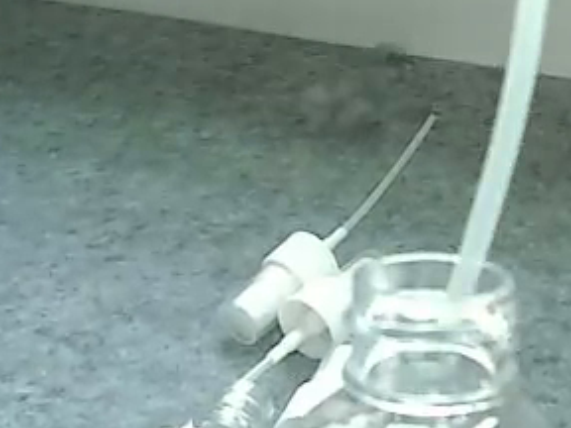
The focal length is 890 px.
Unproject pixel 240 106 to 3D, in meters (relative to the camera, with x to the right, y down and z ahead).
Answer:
(-0.021, -0.052, 0.452)

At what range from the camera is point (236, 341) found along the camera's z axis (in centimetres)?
30.3

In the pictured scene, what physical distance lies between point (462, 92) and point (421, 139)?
0.167 ft

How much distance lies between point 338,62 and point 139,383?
24.6 centimetres

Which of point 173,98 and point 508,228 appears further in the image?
point 173,98

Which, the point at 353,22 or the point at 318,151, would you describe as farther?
the point at 353,22

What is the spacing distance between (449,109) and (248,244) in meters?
0.13

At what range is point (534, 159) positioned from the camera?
381 millimetres

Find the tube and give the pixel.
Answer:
(522, 56)

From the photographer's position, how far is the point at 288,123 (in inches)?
16.96

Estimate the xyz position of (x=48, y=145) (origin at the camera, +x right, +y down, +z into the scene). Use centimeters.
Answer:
(-10.9, -3.1, 43.7)

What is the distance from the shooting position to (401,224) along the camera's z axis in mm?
351

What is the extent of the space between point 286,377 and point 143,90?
0.23 metres

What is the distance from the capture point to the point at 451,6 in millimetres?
464

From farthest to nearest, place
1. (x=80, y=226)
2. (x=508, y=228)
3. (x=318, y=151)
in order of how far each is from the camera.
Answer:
(x=318, y=151) > (x=80, y=226) > (x=508, y=228)

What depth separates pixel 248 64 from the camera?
0.49 meters

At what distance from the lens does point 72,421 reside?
28.0cm

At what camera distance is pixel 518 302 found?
302 mm
